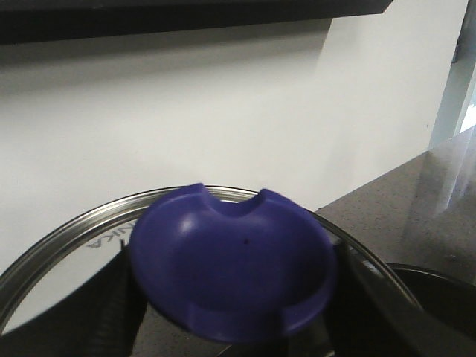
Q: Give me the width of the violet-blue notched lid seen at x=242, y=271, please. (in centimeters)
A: Around 5.6 cm
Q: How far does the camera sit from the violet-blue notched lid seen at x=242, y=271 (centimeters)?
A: Around 11.2 cm
